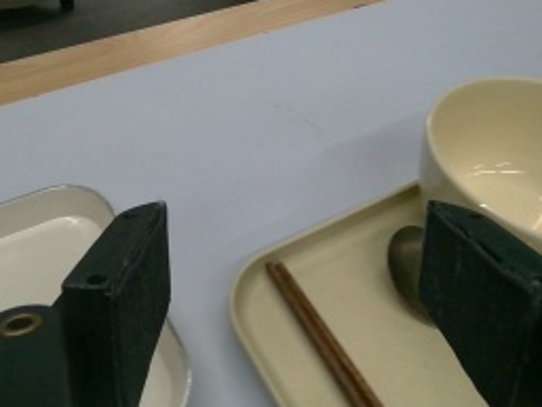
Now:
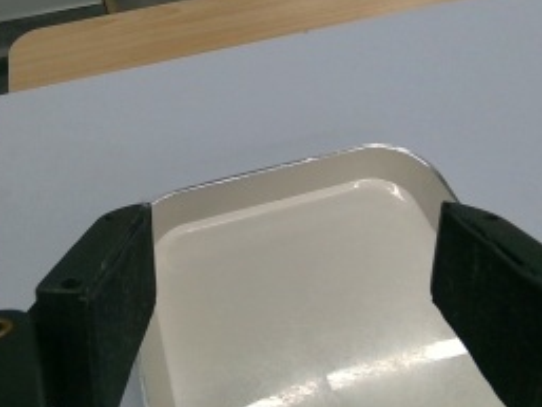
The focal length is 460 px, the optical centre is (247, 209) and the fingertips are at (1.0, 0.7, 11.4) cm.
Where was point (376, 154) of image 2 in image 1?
[61, 195]
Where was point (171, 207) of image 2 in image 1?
out of view
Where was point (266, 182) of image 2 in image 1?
out of view
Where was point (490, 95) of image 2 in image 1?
[189, 131]
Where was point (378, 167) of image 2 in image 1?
[67, 206]
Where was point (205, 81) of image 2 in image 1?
out of view
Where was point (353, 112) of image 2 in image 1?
[63, 161]
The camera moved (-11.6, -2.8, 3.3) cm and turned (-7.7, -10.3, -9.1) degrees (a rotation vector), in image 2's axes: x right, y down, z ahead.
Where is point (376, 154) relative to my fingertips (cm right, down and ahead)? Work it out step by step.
In image 1: (61, 195)
Lens distortion: small
Corrected for the turn = (61, 195) rotated by (7.7, 10.3, 9.1) degrees = (158, 113)
Shift in x = 158 − 376 = -218 px
Pixels from centre = 158 − 247 = -89 px
Depth = (focal length × move right − pixels from centre × move ahead) ÷ shift = (460 × (-11.6) − (-89) × 3.3) ÷ (-218) = (-5336 − (-293.7)) ÷ (-218) = -5042.3 ÷ (-218) = 23.1 cm
Right of the camera = (x − centre x) × depth ÷ focal length = (376 − 247) × 23.1 ÷ 460 = 6.5 cm
Down from the camera = (y − centre y) × depth ÷ focal length = (154 − 209) × 23.1 ÷ 460 = -2.8 cm
From the fingertips = (right, down, depth) − fingertips = (6.5, -2.8, 23.1) − (1.0, 0.7, 11.4) = (5.5, -3.5, 11.7) cm
Between the fingers? no
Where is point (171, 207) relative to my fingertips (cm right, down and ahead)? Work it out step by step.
In image 1: out of view, so can't triangulate
Depth by eye ≈ 21.4 cm
Right of the camera = (x − centre x) × depth ÷ focal length = (171 − 247) × 21.4 ÷ 460 = -3.5 cm
Down from the camera = (y − centre y) × depth ÷ focal length = (207 − 209) × 21.4 ÷ 460 = -0.1 cm
From the fingertips = (right, down, depth) − fingertips = (-3.5, -0.1, 21.4) − (1.0, 0.7, 11.4) = (-4.5, -0.8, 10.0) cm
Between the fingers? no
